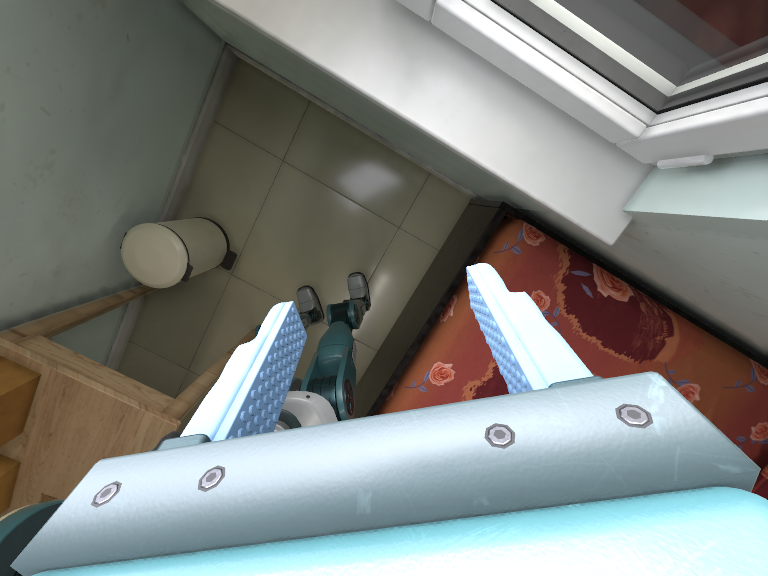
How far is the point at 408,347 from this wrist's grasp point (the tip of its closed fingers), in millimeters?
1127

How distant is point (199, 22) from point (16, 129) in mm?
675

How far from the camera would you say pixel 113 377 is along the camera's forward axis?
1097mm

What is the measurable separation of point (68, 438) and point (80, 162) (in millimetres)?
831

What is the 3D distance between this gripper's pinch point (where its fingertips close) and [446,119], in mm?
529

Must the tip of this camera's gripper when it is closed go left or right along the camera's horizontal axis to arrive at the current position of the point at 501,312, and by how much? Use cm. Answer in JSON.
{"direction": "right", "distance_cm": 3.8}

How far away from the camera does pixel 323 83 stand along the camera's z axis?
103.3 cm

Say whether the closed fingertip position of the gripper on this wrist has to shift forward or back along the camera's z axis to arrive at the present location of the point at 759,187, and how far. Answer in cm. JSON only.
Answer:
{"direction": "forward", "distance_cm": 24.9}

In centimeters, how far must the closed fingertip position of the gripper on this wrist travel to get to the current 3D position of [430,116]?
52.6

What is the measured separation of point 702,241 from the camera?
535mm

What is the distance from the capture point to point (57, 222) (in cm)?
104.2

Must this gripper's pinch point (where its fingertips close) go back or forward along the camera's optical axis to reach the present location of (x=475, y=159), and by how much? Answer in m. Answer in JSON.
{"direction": "forward", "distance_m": 0.444}

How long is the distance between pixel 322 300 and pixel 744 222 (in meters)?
1.497

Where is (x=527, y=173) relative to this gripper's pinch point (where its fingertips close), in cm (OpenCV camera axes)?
(25.2, -20.8, 44.7)

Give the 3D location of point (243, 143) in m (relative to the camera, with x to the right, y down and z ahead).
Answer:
(-0.624, -0.642, 1.517)

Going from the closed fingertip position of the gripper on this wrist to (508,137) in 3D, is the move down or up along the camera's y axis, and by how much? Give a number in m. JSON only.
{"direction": "up", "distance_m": 0.264}

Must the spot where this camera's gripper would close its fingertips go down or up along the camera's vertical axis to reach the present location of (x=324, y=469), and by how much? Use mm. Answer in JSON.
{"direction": "down", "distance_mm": 24}

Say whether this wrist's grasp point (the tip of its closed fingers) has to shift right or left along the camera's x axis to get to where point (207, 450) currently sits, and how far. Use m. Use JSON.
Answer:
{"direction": "left", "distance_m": 0.034}

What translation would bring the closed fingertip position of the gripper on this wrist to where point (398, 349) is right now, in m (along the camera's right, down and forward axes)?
(0.059, 0.241, 1.225)

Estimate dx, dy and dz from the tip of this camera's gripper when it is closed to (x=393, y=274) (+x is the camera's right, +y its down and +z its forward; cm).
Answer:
(4.7, -7.2, 150.7)
